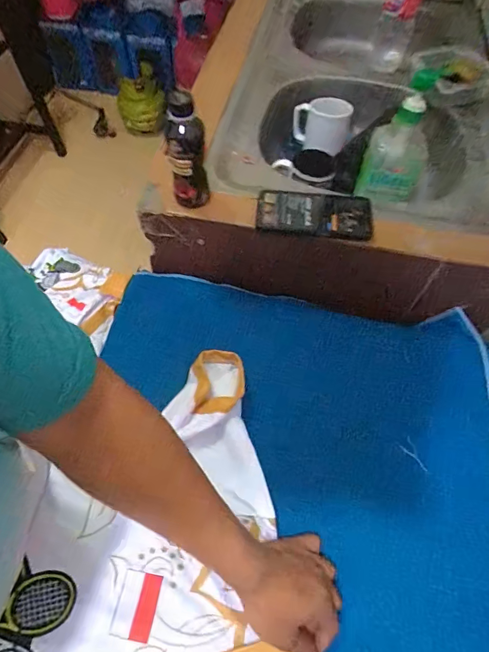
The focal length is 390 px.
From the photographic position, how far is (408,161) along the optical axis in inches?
23.54

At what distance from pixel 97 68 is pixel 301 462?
8.764ft

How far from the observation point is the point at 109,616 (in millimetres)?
428

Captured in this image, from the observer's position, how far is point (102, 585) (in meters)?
0.44

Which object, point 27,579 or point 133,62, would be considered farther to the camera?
point 133,62

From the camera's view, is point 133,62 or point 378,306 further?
point 133,62

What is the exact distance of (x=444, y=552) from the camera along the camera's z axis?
54.7 cm

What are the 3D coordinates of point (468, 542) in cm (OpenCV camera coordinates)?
(31.2, 30.1, 53.9)

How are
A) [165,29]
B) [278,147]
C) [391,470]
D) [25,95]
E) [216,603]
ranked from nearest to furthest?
[216,603], [391,470], [278,147], [25,95], [165,29]

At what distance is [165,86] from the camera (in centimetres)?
215.8

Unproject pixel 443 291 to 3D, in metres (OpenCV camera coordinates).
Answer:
(0.311, -0.054, 0.606)

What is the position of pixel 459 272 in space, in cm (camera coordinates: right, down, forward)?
(31.5, -7.8, 56.7)

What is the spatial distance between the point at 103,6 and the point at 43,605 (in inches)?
108.47

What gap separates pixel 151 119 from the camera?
6.867ft

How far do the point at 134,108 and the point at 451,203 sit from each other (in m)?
2.08

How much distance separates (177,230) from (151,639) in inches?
20.42

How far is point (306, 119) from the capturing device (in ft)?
2.67

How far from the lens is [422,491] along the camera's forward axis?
59.1 cm

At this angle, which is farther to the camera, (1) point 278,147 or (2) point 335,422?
(1) point 278,147

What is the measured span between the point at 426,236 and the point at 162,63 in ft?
7.16

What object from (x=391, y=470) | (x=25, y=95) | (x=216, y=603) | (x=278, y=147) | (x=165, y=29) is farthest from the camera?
(x=165, y=29)

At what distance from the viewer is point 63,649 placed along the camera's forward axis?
0.41 m

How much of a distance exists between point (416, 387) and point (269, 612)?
1.334ft
